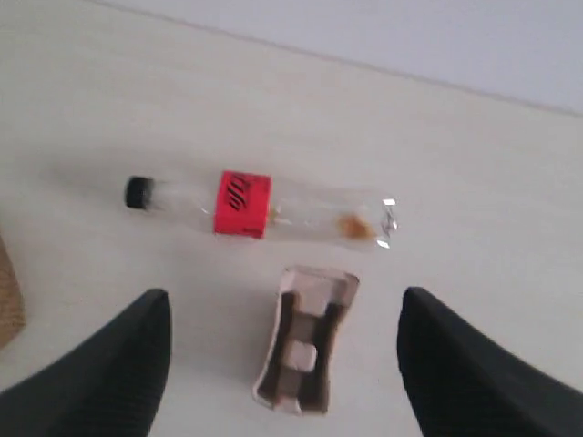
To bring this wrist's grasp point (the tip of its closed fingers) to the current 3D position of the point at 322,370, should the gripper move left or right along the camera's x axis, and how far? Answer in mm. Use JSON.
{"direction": "right", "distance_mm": 27}

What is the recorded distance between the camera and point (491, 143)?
1.630 ft

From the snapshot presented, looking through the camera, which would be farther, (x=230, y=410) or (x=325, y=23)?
(x=325, y=23)

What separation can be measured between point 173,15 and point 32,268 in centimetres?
29.8

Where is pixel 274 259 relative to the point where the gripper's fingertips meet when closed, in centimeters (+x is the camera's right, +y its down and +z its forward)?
(-1.5, 2.6, 31.6)

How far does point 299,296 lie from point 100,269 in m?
0.186

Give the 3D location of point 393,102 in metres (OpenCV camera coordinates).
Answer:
(0.115, -0.108, 0.500)

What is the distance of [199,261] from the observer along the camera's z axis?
42.8 cm

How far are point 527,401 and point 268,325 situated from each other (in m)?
0.364

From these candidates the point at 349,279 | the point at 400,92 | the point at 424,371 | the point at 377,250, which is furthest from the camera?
the point at 400,92

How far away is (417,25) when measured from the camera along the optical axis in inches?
17.21

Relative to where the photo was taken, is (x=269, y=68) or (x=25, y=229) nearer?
(x=25, y=229)

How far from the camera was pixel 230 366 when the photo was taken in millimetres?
405

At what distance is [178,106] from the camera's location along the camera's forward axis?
0.473 metres

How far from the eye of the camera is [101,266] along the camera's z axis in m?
0.418

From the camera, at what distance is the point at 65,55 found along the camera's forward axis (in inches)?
18.81

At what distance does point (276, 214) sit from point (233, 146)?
0.085m

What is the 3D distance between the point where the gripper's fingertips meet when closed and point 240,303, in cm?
31.1

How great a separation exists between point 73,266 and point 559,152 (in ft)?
1.698

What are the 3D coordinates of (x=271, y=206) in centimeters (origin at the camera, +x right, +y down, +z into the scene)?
(-1.8, 0.6, 45.0)

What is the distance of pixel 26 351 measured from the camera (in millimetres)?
391

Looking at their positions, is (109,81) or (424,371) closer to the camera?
(424,371)

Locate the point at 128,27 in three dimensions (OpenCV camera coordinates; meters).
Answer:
(-0.176, -0.188, 0.495)

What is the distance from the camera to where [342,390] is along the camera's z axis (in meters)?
0.410

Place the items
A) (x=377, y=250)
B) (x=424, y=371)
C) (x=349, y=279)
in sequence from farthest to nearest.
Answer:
(x=377, y=250), (x=349, y=279), (x=424, y=371)

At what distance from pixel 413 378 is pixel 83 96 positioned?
0.460m

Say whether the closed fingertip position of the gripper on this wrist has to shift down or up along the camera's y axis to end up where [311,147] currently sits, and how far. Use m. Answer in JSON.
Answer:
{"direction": "up", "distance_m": 0.088}
